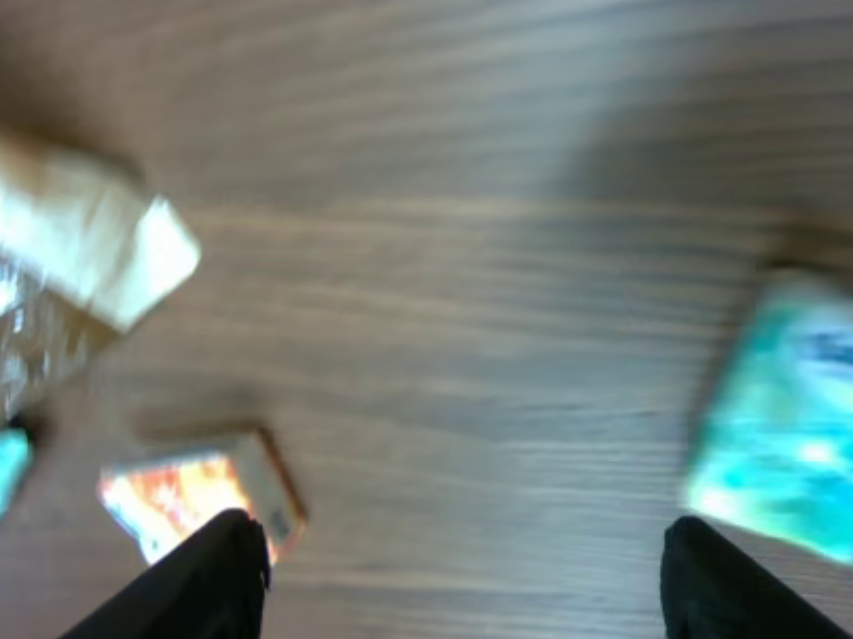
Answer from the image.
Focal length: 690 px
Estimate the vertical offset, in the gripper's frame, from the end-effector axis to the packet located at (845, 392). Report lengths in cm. 2.9 cm down
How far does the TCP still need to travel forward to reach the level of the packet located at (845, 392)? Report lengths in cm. 8.6 cm
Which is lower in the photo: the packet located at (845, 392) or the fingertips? the fingertips
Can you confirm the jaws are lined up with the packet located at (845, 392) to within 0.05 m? no
